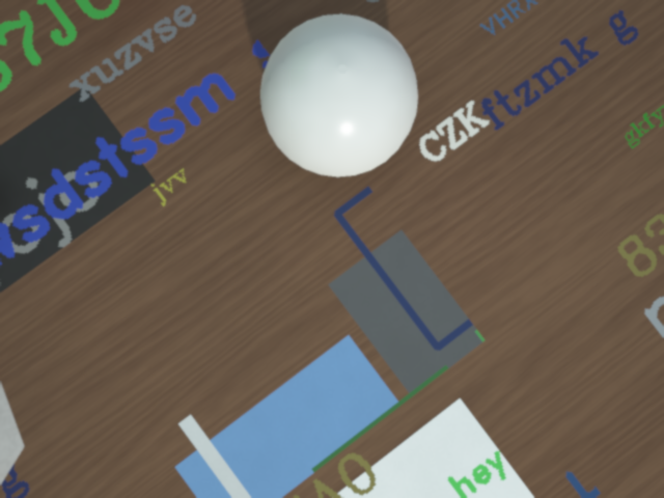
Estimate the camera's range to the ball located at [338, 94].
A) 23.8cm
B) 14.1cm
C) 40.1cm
B) 14.1cm
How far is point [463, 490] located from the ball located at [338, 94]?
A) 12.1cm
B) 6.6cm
A) 12.1cm
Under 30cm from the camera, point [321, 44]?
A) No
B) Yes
B) Yes
